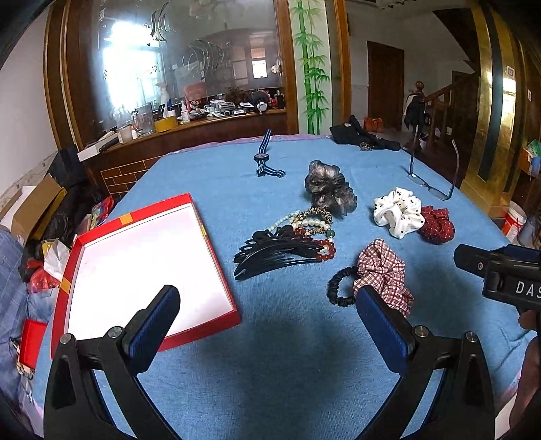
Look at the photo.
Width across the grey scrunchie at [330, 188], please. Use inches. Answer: 4.1 inches
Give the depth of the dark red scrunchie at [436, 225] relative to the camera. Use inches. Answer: 9.6 inches
